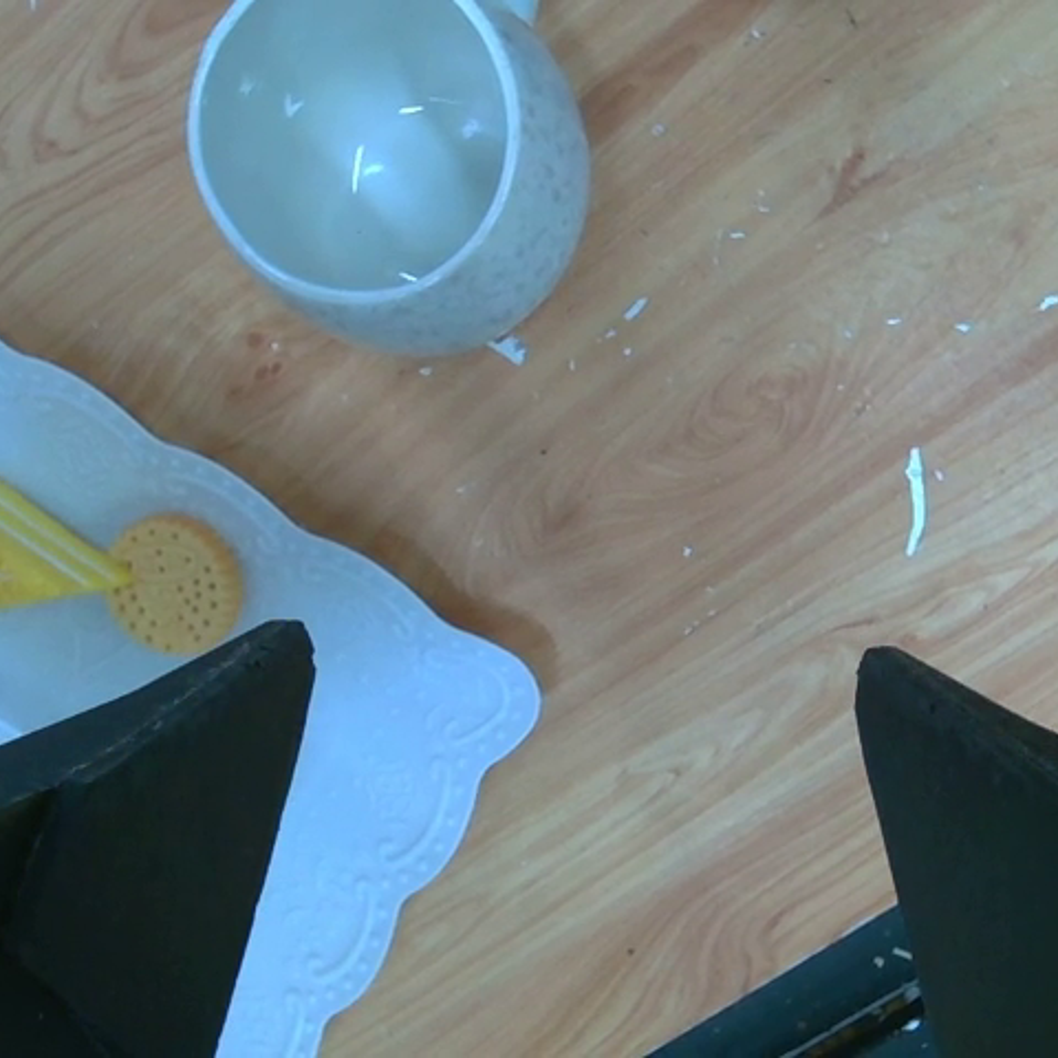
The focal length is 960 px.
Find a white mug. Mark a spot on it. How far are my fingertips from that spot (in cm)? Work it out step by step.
Where the fingertips would meet: at (581, 658), depth ~ 14.9 cm
White mug: at (384, 120), depth ~ 28.3 cm
Ahead = object depth - fingertip depth = 28.3 - 14.9 = 13.4 cm
Right of the fingertips ~ -5.9 cm
Down from the fingertips ~ -14.4 cm
Straight-line distance = sqrt(ahead**2 + right**2 + down**2) = sqrt(13.4**2 + (-5.9)**2 + (-14.4)**2) = 20.5 cm
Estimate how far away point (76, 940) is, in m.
0.082
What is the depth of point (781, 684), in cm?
31.2
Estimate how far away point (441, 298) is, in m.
0.222
